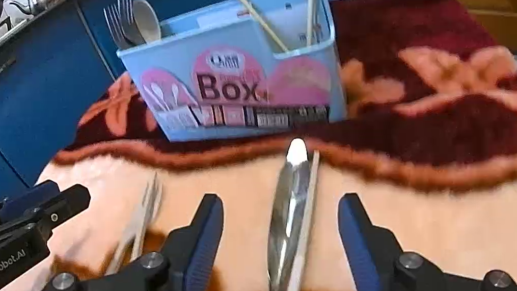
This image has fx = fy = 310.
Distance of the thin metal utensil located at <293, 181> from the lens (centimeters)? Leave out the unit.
21.4

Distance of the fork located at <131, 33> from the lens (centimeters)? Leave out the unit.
27.6

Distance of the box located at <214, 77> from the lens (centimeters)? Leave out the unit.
24.8

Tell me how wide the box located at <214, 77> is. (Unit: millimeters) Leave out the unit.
127

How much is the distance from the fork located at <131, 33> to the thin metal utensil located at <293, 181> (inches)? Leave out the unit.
8.3

